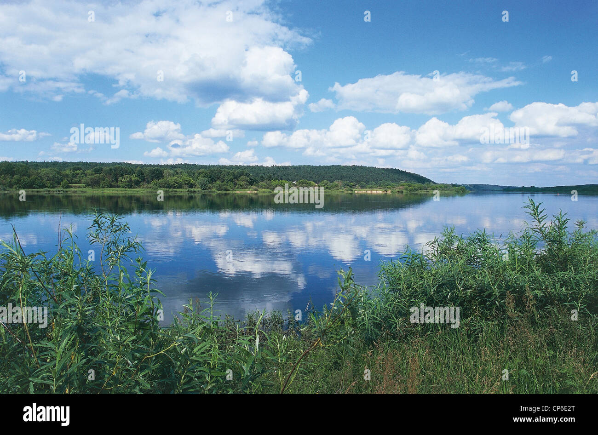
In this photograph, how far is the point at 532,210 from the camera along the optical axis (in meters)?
7.01

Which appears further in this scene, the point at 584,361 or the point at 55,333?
the point at 584,361

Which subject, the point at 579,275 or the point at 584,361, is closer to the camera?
the point at 584,361

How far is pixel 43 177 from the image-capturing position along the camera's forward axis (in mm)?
63562

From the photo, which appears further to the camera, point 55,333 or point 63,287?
point 63,287

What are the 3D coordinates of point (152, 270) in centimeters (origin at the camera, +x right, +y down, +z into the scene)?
(-156, 56, 351)

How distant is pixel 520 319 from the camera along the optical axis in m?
5.43

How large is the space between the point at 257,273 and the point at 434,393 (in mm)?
15728

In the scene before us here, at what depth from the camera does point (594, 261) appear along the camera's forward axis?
21.0 feet

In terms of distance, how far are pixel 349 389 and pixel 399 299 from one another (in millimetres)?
2894

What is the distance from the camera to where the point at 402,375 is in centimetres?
461

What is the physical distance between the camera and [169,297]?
15.1 meters

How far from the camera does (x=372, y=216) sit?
4919 centimetres

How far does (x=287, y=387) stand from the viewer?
392cm

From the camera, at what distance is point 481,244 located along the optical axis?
786 centimetres

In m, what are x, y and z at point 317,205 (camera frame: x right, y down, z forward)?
(4.12, -2.70, 73.25)

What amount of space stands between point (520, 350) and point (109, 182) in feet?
271

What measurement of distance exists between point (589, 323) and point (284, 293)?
11.9 metres

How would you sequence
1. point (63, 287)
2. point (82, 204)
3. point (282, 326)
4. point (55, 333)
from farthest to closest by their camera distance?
point (82, 204) → point (282, 326) → point (63, 287) → point (55, 333)

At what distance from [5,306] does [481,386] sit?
5.47 metres

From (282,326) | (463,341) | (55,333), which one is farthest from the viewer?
(282,326)

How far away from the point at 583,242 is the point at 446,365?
463cm

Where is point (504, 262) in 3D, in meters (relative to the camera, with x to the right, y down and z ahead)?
(4.26, 0.93, 6.85)
